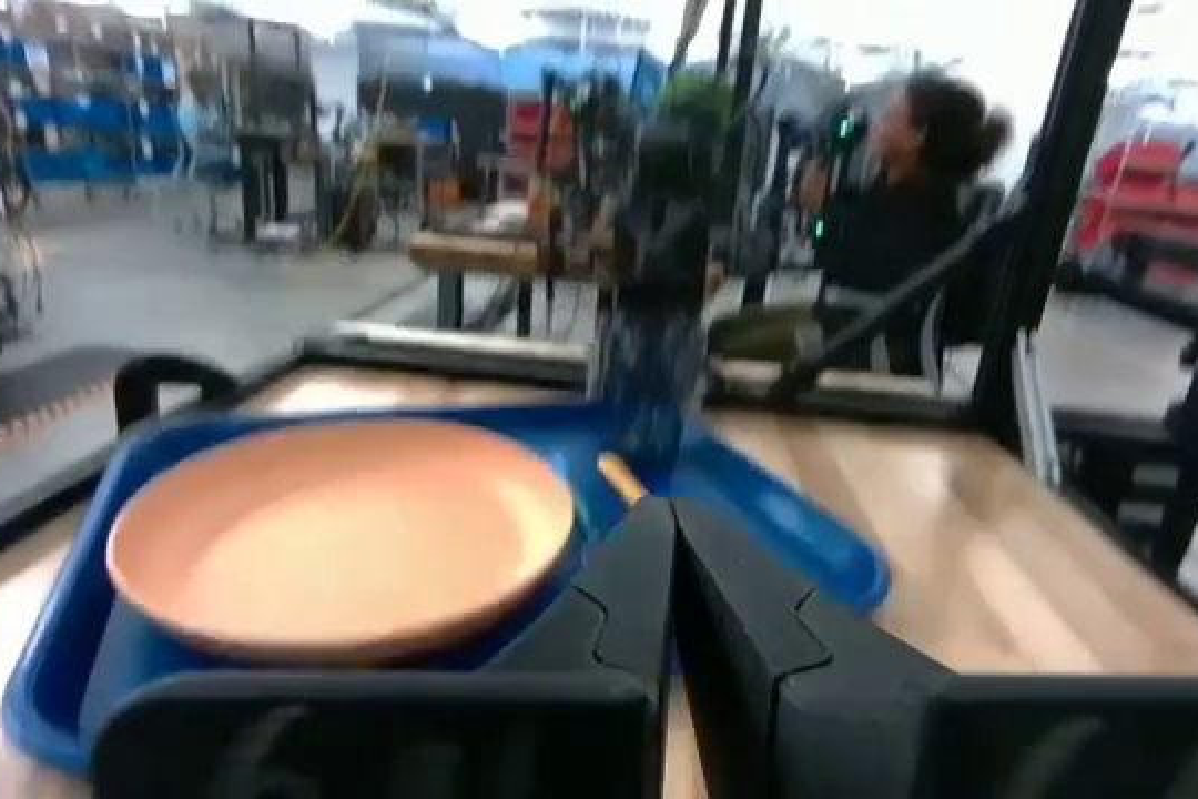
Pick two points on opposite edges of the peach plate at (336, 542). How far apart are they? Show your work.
Physical size: about 23.9 cm
Opposite edges: (109, 541), (566, 541)
Size in the image = 566 - 109 = 457 px
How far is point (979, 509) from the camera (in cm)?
58.5
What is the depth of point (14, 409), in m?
2.58
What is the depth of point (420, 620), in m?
0.38
